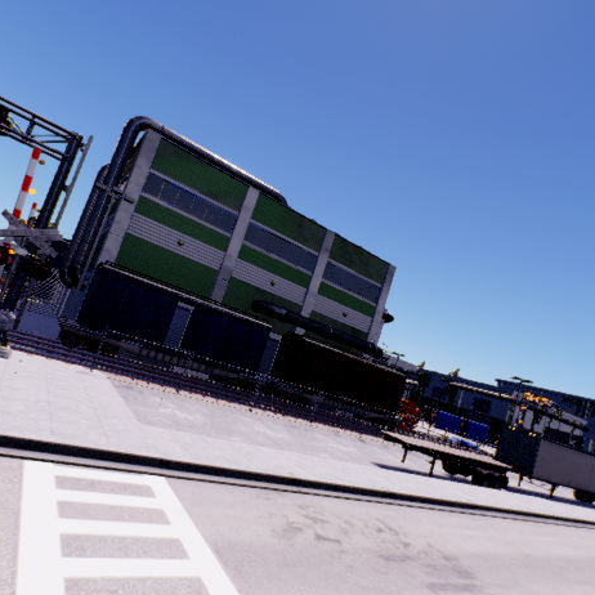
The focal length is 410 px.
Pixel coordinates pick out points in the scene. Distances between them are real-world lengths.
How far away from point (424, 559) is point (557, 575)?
5.20 meters

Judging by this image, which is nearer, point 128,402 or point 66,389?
point 66,389

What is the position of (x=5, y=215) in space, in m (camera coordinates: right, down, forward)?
(-10.20, -2.84, 14.15)

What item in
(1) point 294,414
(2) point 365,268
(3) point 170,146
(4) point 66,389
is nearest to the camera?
(4) point 66,389

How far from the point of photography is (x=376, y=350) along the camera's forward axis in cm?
3772

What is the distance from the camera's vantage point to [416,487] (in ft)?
52.5

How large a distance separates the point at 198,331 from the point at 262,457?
1641 centimetres

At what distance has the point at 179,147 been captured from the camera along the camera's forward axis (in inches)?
1137

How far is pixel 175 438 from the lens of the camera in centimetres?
1175

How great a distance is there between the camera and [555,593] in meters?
10.2

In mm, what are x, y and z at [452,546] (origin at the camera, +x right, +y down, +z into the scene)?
(4193, 6773, 11129)

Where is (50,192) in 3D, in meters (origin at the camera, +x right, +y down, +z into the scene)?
(-9.68, -4.09, 15.96)

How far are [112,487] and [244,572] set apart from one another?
3.19 meters

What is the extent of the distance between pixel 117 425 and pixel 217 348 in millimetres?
14478

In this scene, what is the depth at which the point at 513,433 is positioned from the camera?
28.6 meters

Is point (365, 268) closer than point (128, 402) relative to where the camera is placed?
No

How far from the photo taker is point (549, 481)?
91.8ft

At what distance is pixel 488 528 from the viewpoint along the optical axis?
567 inches

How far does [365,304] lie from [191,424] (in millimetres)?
25409

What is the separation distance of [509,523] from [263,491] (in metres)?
11.6

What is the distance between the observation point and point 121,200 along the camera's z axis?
1058 inches

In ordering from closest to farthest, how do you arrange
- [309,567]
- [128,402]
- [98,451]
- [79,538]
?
[79,538] → [309,567] → [98,451] → [128,402]

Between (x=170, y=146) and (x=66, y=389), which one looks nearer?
(x=66, y=389)
